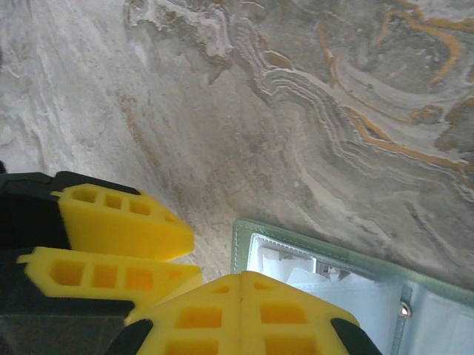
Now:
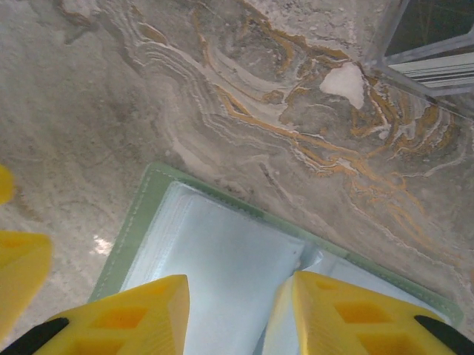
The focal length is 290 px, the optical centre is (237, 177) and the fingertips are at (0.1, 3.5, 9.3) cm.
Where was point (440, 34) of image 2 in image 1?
out of view
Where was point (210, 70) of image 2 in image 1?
[340, 90]
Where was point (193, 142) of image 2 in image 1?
[322, 173]
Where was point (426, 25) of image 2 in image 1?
out of view
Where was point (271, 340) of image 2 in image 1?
out of view
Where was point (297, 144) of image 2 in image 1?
[465, 179]
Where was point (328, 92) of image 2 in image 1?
out of view
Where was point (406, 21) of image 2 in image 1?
out of view
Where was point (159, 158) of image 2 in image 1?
[288, 189]
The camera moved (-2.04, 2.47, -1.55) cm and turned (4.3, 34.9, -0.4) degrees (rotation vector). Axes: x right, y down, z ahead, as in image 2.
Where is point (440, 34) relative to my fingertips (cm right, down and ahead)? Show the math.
In image 1: out of view, so can't triangulate
Estimated depth ~ 10.2 cm
Right of the camera = (x - centre x) * depth / focal length = (440 - 237) * 10.2 / 290 = 7.1 cm
Down from the camera = (y - centre y) * depth / focal length = (34 - 177) * 10.2 / 290 = -5.0 cm
From the fingertips = (right, down, depth) - fingertips = (7.1, -5.0, 10.2) - (0.1, 3.5, 9.3) = (7.0, -8.5, 0.9) cm
Between the fingers? no
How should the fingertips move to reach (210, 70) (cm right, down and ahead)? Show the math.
In image 1: (340, 90)
Lens distortion: small
With the camera's turn undone = (340, 90) rotated by (-4.3, -34.9, 0.4) degrees = (158, 116)
Parallax in x = 158 - 210 = -52 px
Pixels from centre = 158 - 237 = -79 px
Depth = (focal length * move right - pixels from centre * move ahead) / parallax = (290 * (-2.04) - (-79) * (-1.55)) / (-52) = (-591.6 - 122.45) / (-52) = -714.05 / (-52) = 13.7 cm
Right of the camera = (x - centre x) * depth / focal length = (210 - 237) * 13.7 / 290 = -1.3 cm
Down from the camera = (y - centre y) * depth / focal length = (70 - 177) * 13.7 / 290 = -5.1 cm
From the fingertips = (right, down, depth) - fingertips = (-1.3, -5.1, 13.7) - (0.1, 3.5, 9.3) = (-1.4, -8.6, 4.4) cm
Between the fingers? no
